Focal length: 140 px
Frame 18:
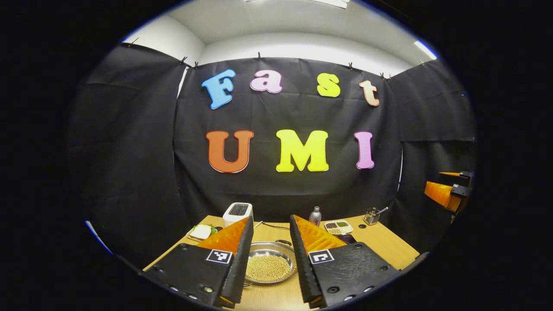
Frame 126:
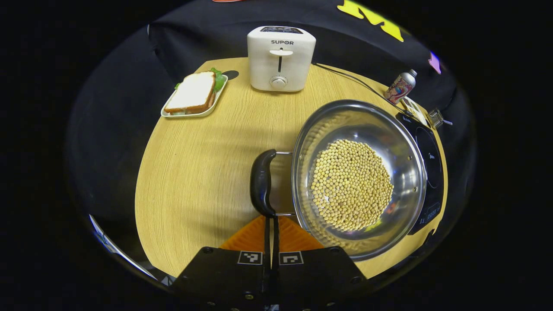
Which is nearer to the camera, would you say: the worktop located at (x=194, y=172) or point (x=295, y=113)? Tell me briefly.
The closer one is the worktop located at (x=194, y=172).
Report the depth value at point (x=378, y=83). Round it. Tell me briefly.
That's 0.35 m.
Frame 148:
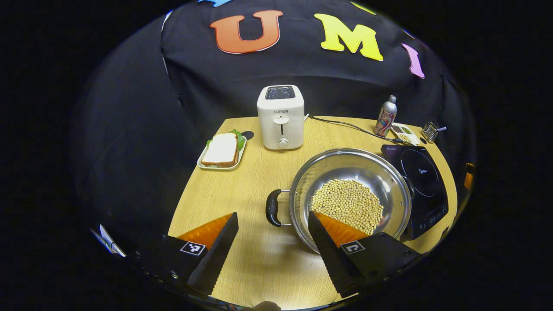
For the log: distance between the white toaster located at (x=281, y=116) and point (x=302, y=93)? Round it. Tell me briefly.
~0.33 m
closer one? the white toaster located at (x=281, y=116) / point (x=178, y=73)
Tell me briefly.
It's the white toaster located at (x=281, y=116).
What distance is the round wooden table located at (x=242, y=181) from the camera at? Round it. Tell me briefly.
About 0.33 m.
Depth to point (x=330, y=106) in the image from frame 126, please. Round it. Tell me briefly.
It's about 0.17 m away.
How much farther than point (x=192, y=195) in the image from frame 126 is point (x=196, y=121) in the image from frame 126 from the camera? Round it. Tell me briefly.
That's about 0.05 m.
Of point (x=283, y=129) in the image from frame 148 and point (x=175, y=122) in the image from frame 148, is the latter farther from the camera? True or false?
true
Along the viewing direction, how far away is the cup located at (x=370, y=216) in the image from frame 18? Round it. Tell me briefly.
Maybe 0.59 m.
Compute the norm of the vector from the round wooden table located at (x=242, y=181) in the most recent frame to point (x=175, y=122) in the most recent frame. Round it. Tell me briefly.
I get 0.52 m.
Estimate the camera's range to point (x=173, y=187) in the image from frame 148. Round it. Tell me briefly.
0.55 m from the camera.
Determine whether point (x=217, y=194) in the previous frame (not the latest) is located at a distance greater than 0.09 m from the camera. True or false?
true
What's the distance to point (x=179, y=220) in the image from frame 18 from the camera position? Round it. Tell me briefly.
Depth: 0.72 m.
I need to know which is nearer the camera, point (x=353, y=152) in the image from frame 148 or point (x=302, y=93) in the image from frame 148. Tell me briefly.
Point (x=353, y=152) in the image from frame 148 is closer.
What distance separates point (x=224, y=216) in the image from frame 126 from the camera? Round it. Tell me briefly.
Its depth is about 0.17 m.
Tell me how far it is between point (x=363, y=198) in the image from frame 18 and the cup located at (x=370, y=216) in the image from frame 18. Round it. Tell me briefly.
The distance is about 0.22 m.
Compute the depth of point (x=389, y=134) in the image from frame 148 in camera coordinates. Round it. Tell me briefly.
I'd say 0.42 m.
